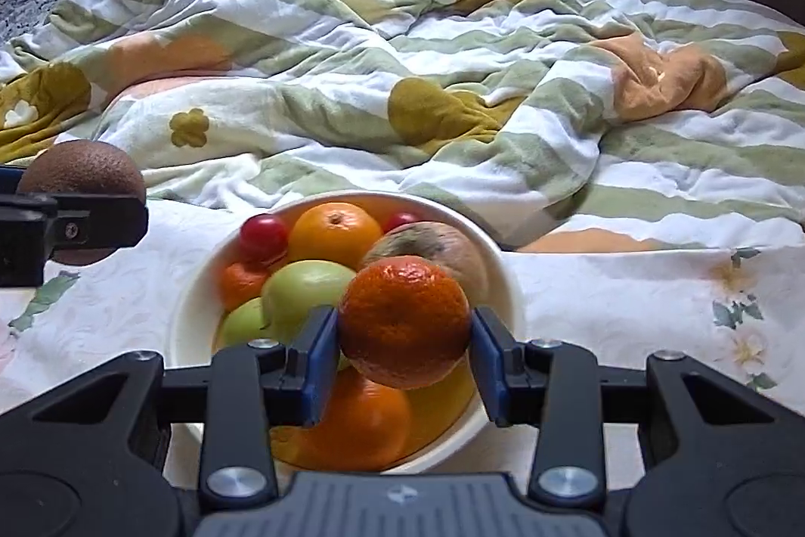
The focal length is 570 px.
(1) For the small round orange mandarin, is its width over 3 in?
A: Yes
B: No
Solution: B
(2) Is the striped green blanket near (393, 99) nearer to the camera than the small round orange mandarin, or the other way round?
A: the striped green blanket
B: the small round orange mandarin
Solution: B
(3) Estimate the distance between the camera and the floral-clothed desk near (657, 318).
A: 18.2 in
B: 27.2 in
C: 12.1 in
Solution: C
